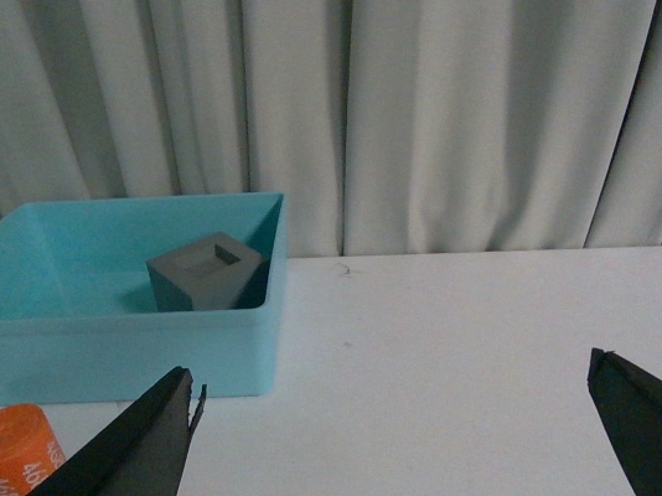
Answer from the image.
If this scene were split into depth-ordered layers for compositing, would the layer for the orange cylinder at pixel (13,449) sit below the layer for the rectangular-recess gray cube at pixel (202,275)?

No

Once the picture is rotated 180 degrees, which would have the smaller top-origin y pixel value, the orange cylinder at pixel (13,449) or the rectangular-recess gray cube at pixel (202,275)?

The orange cylinder

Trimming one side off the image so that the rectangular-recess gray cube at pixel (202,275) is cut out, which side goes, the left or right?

Left

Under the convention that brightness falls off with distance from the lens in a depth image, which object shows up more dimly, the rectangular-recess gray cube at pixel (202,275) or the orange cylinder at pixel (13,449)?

The rectangular-recess gray cube

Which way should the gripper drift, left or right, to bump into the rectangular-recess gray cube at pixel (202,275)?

Left

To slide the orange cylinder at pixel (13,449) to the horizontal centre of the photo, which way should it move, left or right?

Right

